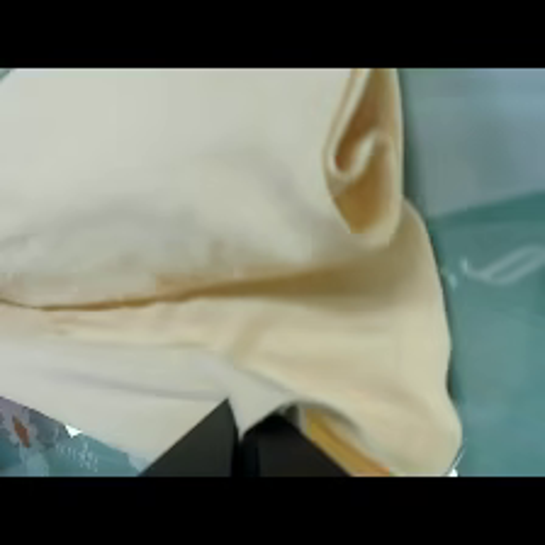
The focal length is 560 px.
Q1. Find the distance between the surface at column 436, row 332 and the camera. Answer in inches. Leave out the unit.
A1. 8.1

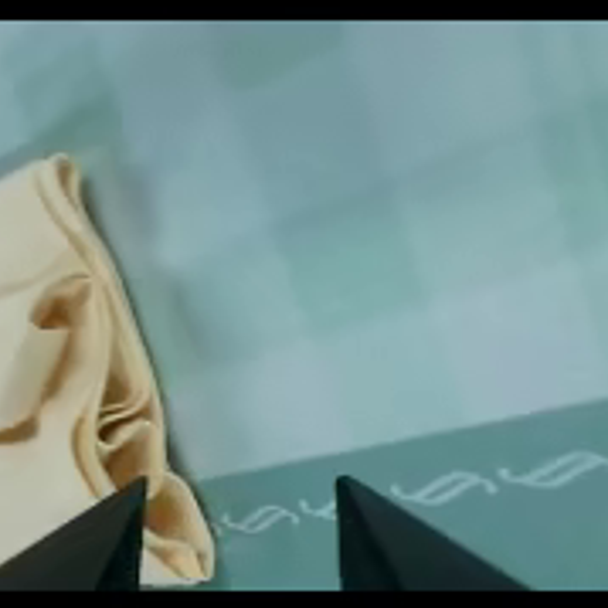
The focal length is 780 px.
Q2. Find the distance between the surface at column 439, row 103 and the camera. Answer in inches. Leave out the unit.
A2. 8.8

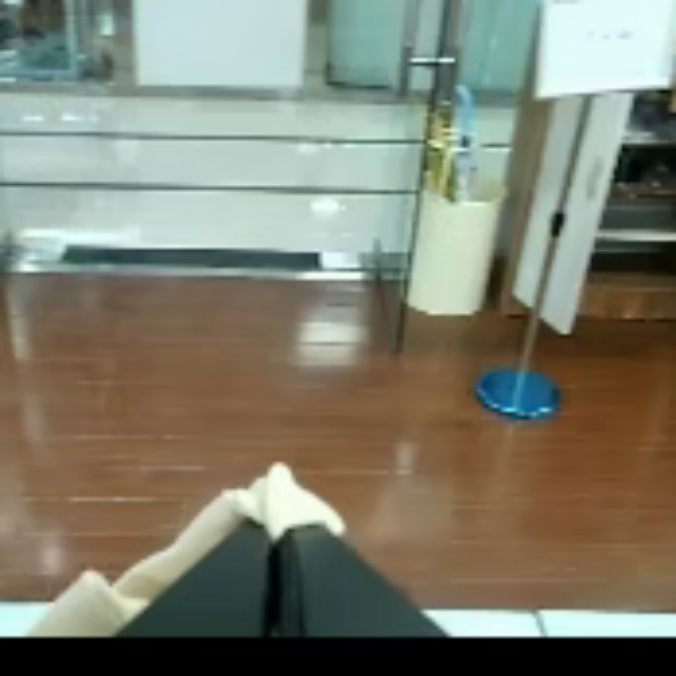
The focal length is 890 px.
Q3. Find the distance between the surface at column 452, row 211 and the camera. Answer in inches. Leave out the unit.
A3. 86.0

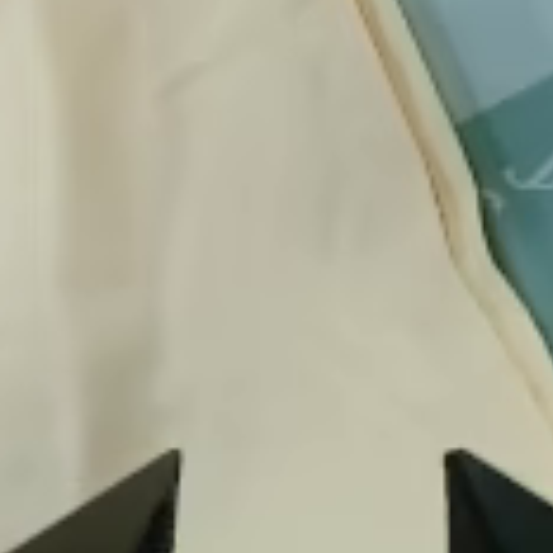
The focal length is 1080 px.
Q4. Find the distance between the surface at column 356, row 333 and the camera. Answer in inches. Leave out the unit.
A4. 11.7

